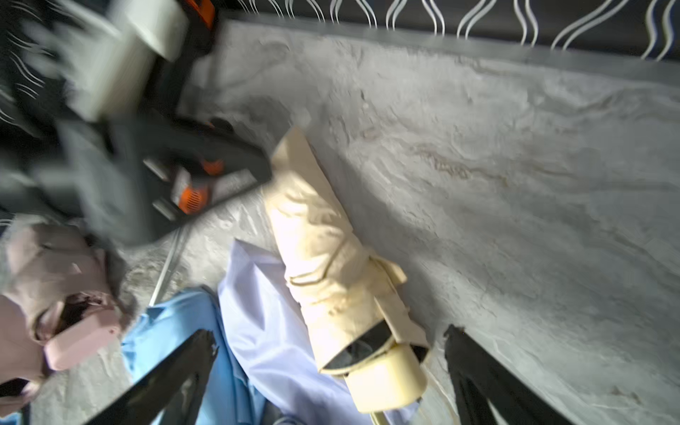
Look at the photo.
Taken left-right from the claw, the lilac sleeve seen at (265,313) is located five centimetres to the left.
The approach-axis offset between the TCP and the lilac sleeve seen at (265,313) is six centimetres.
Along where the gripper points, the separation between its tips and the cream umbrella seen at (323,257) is six centimetres.
